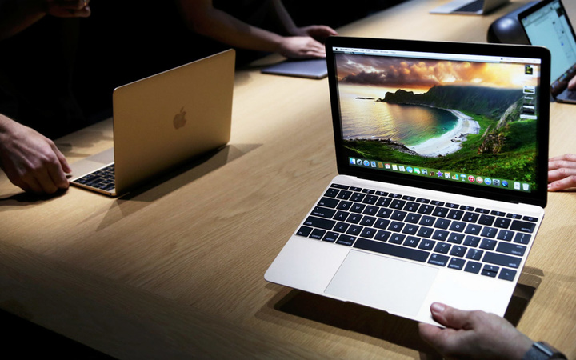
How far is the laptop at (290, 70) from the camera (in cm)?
216.2
